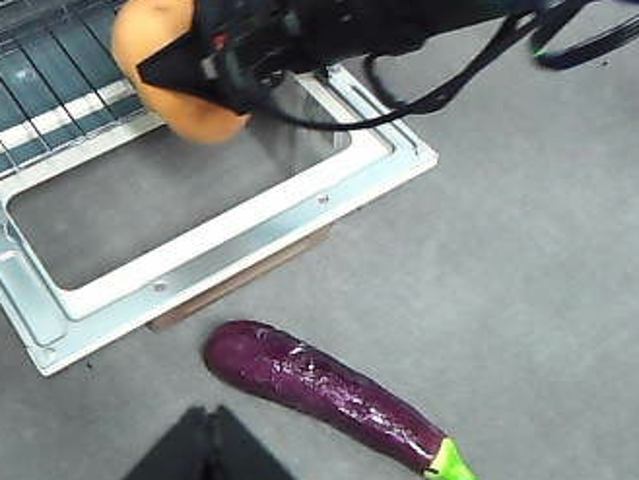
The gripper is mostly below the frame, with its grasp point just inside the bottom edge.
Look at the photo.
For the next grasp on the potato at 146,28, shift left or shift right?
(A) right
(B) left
B
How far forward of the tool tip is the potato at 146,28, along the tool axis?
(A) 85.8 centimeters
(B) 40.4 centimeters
B
